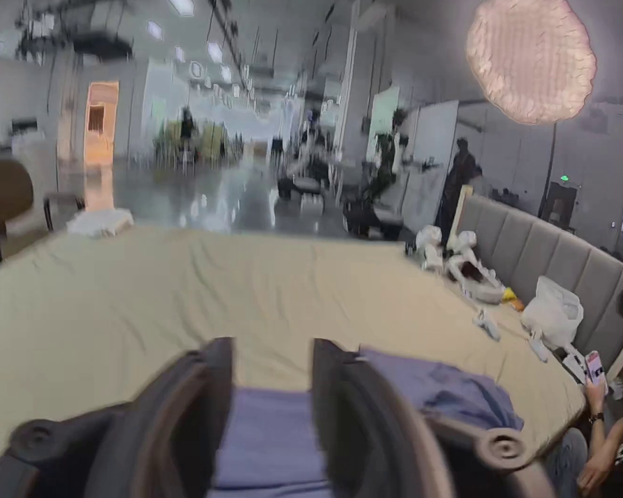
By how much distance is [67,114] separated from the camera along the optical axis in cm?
437.9

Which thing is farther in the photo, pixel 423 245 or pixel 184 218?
pixel 184 218

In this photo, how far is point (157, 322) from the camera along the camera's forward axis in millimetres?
520

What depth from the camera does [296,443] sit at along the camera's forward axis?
346 mm

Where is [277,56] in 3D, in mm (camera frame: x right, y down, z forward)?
(-829, -5624, 6457)

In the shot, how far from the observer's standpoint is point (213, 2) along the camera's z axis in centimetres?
319.2

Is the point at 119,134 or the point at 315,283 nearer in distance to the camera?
the point at 315,283

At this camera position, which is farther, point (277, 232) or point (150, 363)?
point (277, 232)

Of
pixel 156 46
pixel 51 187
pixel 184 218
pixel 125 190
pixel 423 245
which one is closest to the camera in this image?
pixel 423 245

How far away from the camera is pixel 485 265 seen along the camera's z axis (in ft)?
3.830

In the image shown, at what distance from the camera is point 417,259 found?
126.8 cm

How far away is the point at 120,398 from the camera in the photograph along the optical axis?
32.1 cm

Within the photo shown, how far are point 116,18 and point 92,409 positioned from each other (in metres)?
8.573

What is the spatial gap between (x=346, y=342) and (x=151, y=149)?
7.267 m

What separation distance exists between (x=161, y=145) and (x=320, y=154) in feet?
15.132

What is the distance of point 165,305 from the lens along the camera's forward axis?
582 mm

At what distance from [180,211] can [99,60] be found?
623.0cm

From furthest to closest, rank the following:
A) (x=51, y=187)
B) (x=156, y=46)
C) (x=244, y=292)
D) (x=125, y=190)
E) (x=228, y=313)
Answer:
(x=156, y=46) > (x=125, y=190) > (x=51, y=187) > (x=244, y=292) > (x=228, y=313)

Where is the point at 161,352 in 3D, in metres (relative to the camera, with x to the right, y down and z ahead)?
(-0.288, 0.212, 0.446)

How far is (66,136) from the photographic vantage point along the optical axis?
4.595 m

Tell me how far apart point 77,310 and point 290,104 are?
7.977 m

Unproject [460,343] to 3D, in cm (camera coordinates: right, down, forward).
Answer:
(43.1, 27.0, 67.0)

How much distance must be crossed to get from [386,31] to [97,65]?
7713mm
